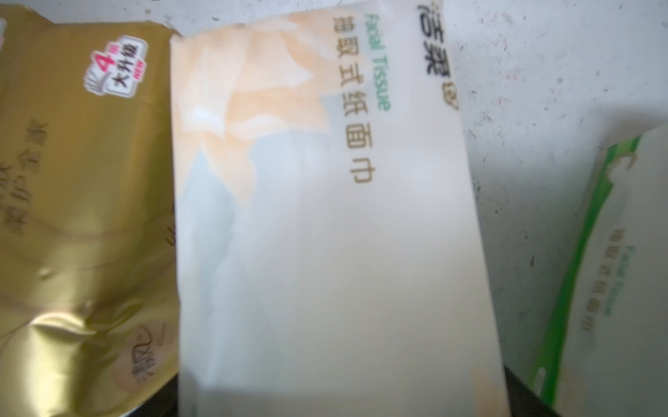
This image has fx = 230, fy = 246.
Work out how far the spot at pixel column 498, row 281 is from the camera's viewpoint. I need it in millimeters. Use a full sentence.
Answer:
The picture puts the spot at pixel column 498, row 281 at a depth of 132 mm.
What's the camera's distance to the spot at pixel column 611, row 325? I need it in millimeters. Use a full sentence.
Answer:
The camera's distance to the spot at pixel column 611, row 325 comes out to 87 mm.
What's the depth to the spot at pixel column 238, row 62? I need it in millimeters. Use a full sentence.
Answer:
In camera coordinates, the spot at pixel column 238, row 62 has a depth of 64 mm.
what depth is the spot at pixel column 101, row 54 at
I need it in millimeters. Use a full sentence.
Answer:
From the lens, the spot at pixel column 101, row 54 is about 101 mm away.
